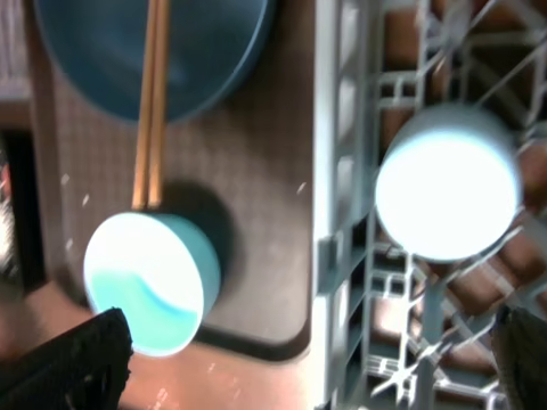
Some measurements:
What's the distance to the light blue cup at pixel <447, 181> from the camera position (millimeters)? approximately 140 mm
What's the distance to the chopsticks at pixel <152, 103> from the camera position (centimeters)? approximately 26.9 cm
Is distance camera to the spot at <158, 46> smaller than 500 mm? yes
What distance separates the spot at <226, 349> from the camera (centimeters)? approximately 34.3 cm
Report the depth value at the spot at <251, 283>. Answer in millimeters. approximately 322 mm
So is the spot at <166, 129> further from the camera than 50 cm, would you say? no
